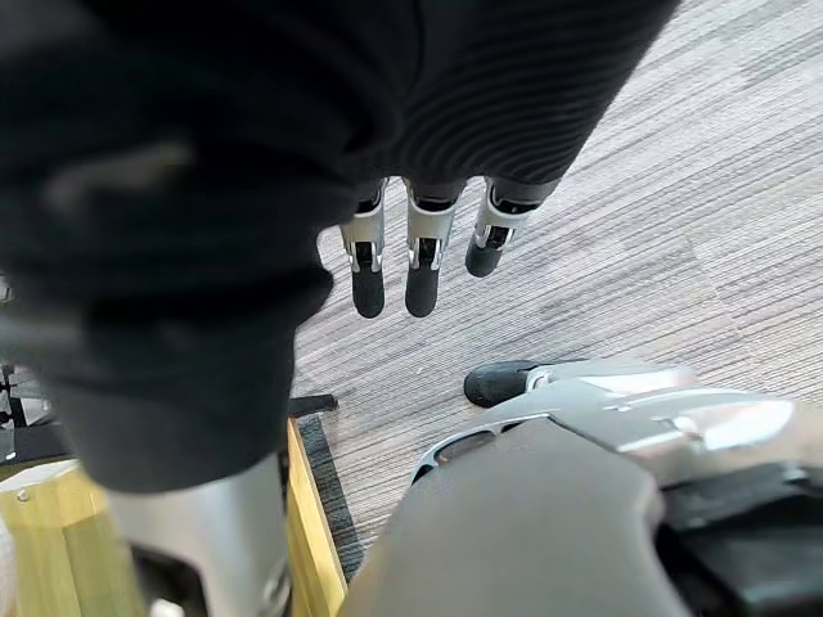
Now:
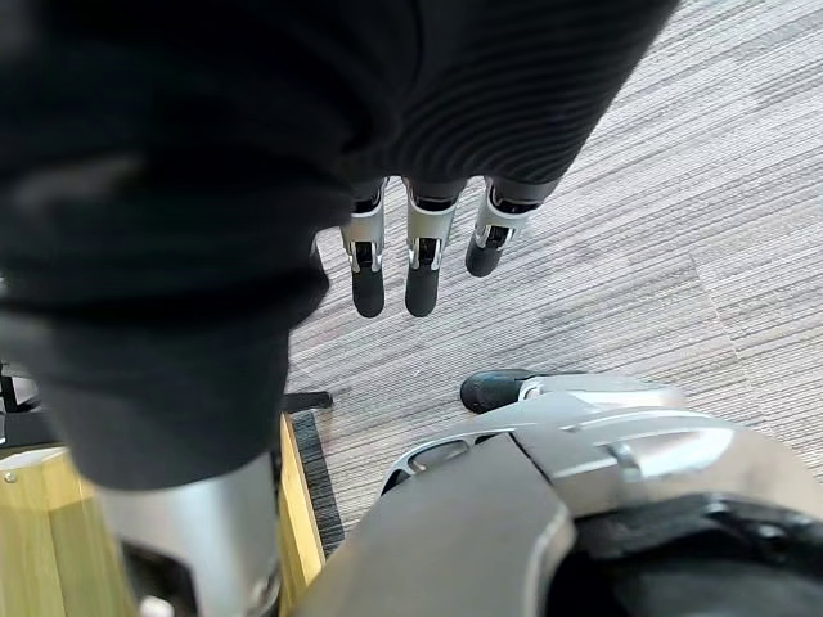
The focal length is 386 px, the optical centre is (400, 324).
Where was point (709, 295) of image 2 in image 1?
[707, 274]
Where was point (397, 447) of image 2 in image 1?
[405, 446]
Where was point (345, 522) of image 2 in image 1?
[357, 523]
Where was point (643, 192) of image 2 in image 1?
[635, 176]
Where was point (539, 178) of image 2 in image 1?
on the gripper
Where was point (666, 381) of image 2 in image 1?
[670, 363]
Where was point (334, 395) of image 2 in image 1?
[339, 397]
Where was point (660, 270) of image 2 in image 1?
[656, 253]
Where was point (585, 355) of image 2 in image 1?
[587, 342]
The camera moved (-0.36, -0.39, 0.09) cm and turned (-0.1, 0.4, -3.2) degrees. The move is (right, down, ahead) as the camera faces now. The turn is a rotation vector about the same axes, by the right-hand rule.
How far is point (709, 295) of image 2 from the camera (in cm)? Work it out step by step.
Match in image 1: (707, 274)
Lens distortion: small
Without the rotation = (707, 274) rotated by (0.1, -0.4, 3.2) degrees = (705, 291)
Disparity in x = 705 - 709 = -4 px, too small to triangulate
Depth: about 45.3 cm
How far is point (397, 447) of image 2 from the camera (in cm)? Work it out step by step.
Match in image 1: (405, 446)
Lens distortion: small
Without the rotation = (405, 446) rotated by (0.1, -0.4, 3.2) degrees = (396, 445)
Disparity in y = 445 - 447 = -2 px, too small to triangulate
Depth: about 55.7 cm
